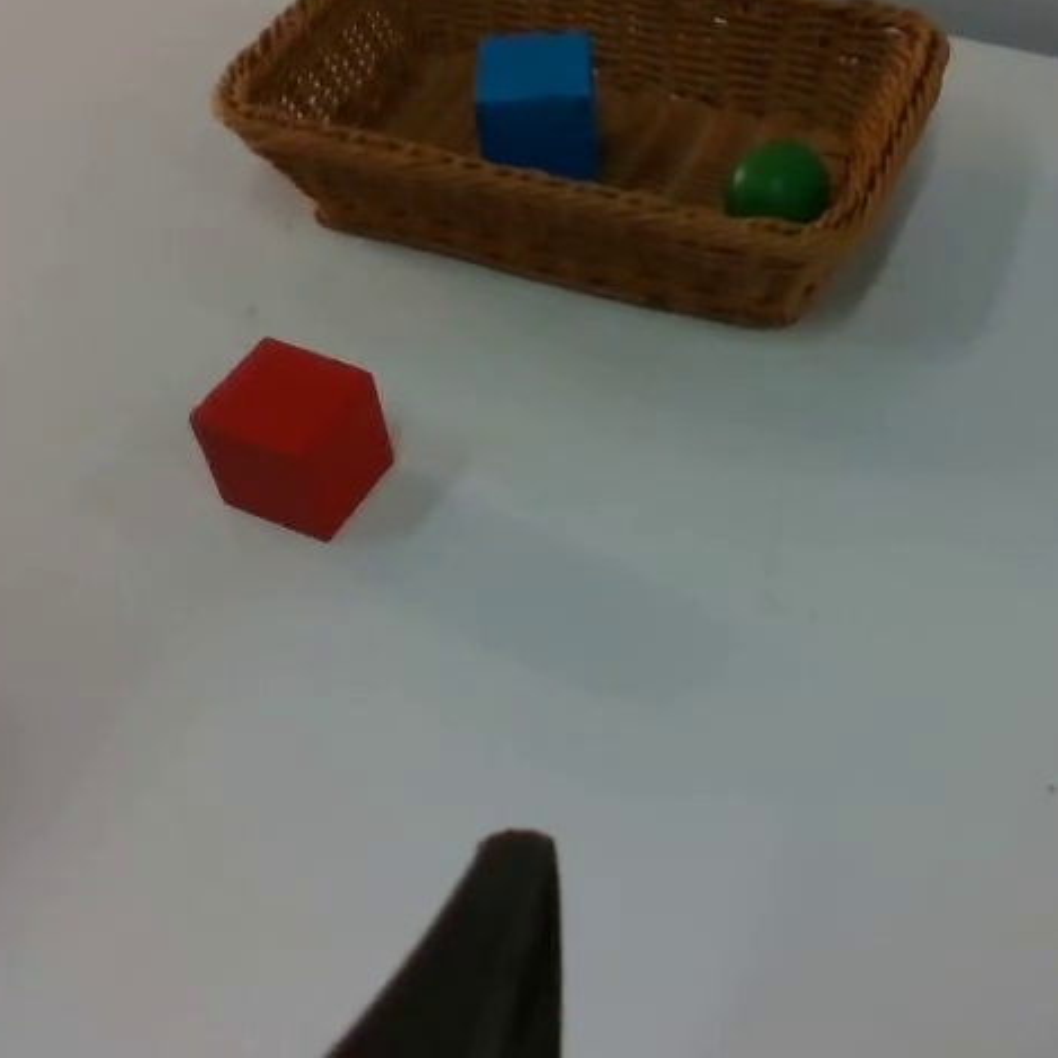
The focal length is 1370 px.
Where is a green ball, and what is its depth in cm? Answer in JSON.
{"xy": [777, 179], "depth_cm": 57.0}
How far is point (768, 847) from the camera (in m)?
0.434
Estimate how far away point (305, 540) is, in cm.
52.3
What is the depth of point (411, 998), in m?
0.090
